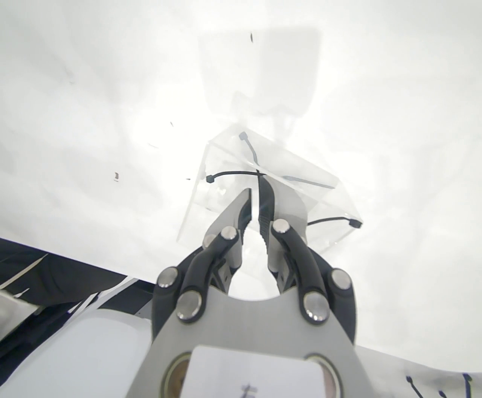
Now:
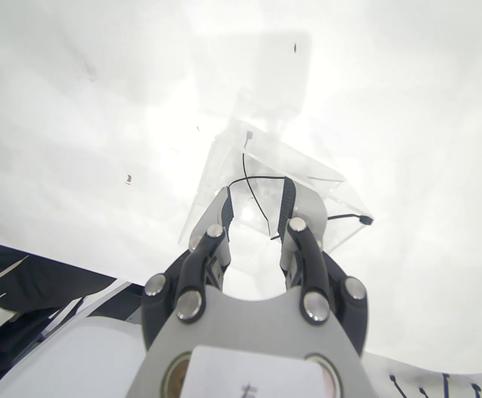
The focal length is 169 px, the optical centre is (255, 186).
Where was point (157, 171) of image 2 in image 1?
[141, 168]
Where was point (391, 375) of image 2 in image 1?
[407, 376]
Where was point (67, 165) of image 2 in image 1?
[61, 164]
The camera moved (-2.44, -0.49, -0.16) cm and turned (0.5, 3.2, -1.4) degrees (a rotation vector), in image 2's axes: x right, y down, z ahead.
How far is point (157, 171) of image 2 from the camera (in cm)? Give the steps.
Same point in image 1: (141, 168)
Lens distortion: small
Without the rotation = (141, 168) rotated by (-0.5, -3.2, 1.4) degrees = (127, 166)
Parallax in x = 127 - 157 = -30 px
Pixels from centre = 127 - 255 = -128 px
Depth = (focal length × move right - pixels from centre × move ahead) / parallax = (169 × (-2.44) - (-128) × (-0.16)) / (-30) = (-412.36 - 20.48) / (-30) = -432.84 / (-30) = 14.4 cm
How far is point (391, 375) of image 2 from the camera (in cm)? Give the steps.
Same point in image 1: (407, 376)
Lens distortion: too large to triangulate
Depth by eye ≈ 198.0 cm
